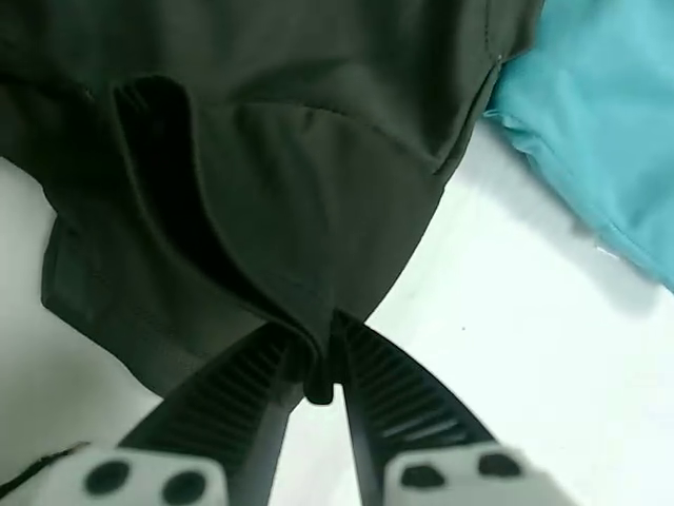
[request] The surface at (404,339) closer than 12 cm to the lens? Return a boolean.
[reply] false
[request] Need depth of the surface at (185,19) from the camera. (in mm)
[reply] Around 171 mm.
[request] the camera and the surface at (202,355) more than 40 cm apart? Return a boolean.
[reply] false
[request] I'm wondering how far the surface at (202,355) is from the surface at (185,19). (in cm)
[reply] It's about 12.5 cm.
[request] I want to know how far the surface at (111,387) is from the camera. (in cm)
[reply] About 18.6 cm.
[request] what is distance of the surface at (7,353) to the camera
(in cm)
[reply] Looks like 17.7 cm.
